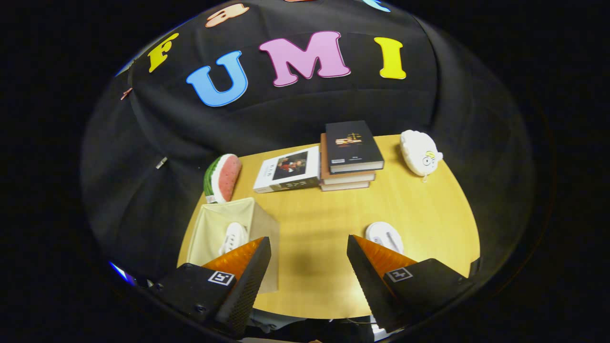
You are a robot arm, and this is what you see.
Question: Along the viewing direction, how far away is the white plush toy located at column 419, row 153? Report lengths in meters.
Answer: 0.423

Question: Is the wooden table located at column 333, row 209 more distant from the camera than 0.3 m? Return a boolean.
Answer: True

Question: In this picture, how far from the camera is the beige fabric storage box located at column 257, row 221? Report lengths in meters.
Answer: 0.351

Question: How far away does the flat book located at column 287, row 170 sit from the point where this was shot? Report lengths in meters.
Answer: 0.574

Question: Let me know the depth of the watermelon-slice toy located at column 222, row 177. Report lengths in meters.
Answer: 0.588

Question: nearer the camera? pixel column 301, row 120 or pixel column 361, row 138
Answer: pixel column 361, row 138

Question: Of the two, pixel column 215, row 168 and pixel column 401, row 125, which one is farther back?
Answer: pixel column 401, row 125

